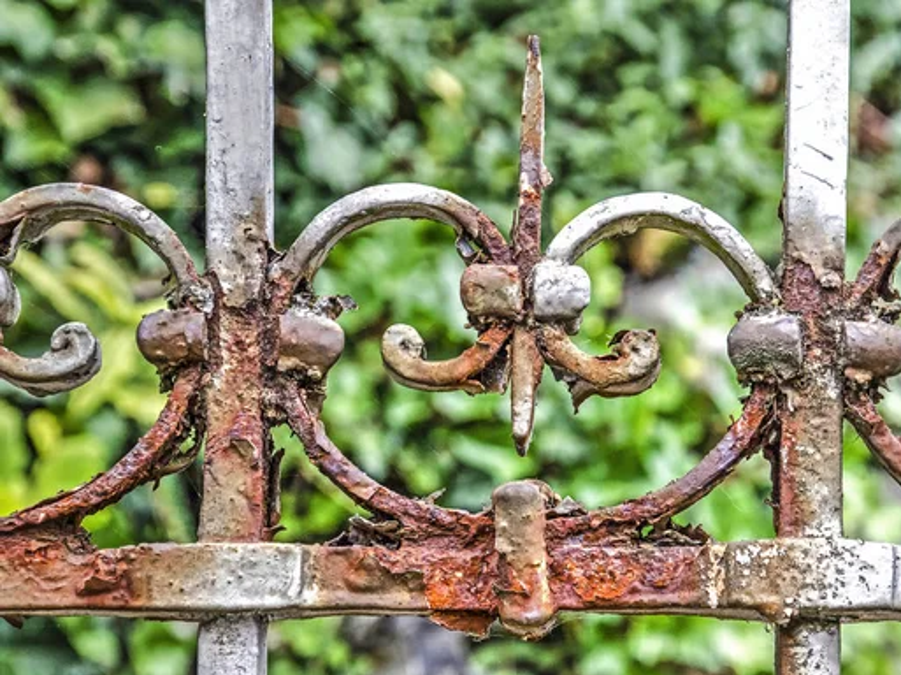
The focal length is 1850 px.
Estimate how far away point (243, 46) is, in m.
0.412
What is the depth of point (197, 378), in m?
0.408
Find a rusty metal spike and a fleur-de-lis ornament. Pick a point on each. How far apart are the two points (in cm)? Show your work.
Rusty metal spike: pixel (531, 162), depth ≈ 40.5 cm
Fleur-de-lis ornament: pixel (526, 308), depth ≈ 40.0 cm
Offset in the image plane ≈ 3.2 cm
Depth offset = 40.5 - 40.0 = 0.5 cm
Distance = sqrt(offset in the image plane^2 + depth offset^2) = sqrt(3.2^2 + 0.5^2) = 3.2 cm
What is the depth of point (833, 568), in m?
0.400
